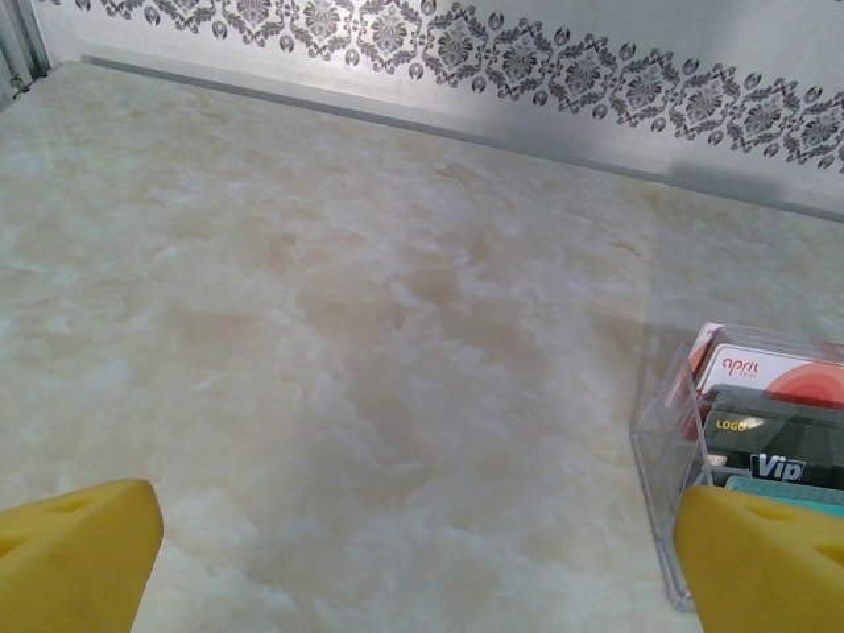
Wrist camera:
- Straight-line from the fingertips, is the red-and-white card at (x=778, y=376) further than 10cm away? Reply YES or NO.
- YES
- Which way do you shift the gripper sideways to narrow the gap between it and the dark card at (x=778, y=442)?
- Right
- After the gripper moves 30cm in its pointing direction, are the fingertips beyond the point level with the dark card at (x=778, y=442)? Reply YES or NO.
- YES
